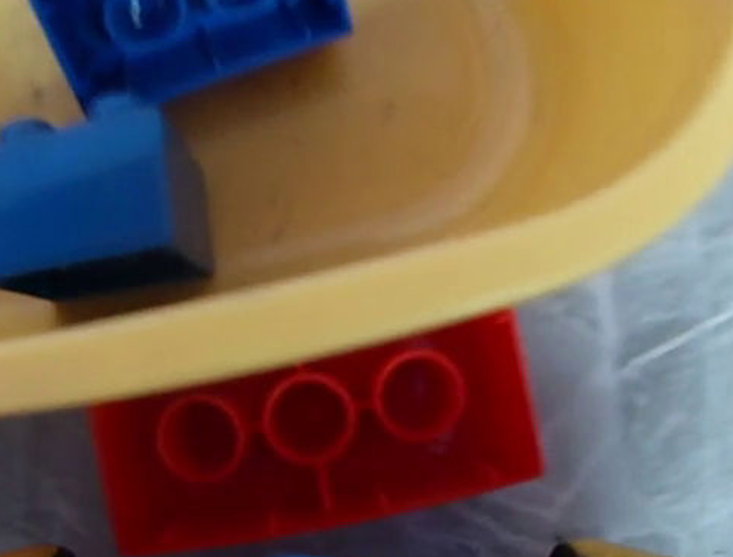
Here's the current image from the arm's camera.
- what depth is the red brick at <322, 426> at
Use mm. Number only.
= 91
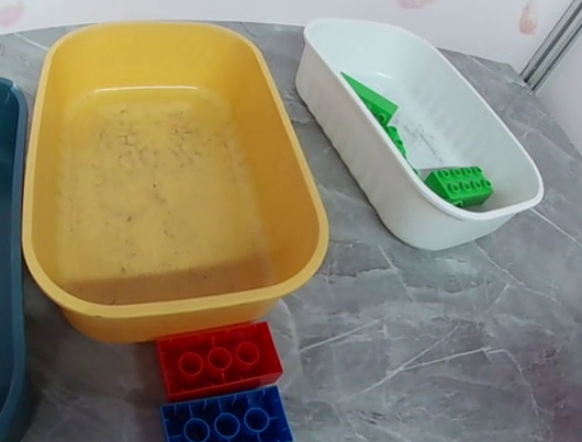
- what depth is the surface at <455, 346> at
Use mm. Number only.
= 310
